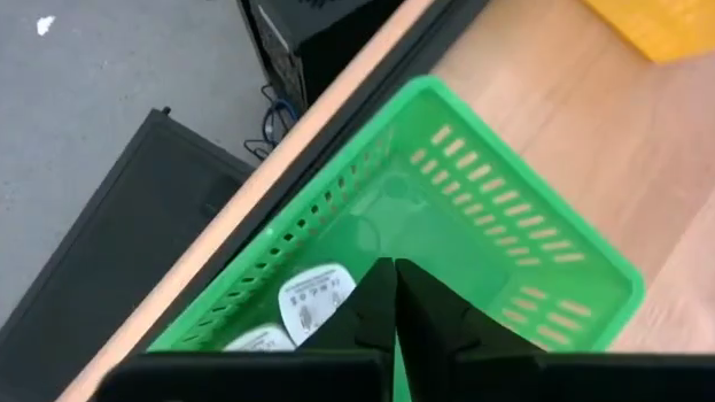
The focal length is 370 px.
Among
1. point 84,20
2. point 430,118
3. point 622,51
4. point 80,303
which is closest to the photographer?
point 430,118

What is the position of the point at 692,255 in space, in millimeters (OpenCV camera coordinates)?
(172, 28, 188)

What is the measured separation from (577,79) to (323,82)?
1.468 ft

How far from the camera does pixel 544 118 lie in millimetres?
188

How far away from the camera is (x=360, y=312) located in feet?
0.232

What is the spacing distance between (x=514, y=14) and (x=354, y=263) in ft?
0.496

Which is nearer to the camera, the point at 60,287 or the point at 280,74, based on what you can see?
the point at 60,287

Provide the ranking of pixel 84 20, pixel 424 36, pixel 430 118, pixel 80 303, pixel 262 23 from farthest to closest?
1. pixel 84 20
2. pixel 262 23
3. pixel 80 303
4. pixel 424 36
5. pixel 430 118

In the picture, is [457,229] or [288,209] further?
[457,229]

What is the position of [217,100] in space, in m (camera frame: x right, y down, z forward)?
(-0.384, -0.275, 1.019)

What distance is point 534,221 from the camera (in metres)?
0.144

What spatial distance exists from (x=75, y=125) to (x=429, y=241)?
3.768ft

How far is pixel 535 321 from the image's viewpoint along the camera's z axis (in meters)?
0.151

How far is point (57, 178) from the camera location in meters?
0.967

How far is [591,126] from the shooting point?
0.190 metres

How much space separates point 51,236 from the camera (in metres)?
0.951

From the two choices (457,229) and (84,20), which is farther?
(84,20)

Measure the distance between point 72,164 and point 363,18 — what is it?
90.8 centimetres

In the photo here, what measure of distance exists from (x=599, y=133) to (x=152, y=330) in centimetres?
22.8

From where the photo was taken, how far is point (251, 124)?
1.021 meters

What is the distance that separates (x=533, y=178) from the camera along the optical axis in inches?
5.11

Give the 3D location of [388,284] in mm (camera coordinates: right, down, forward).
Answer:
(7, 19, 86)

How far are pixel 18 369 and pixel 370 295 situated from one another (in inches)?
24.31
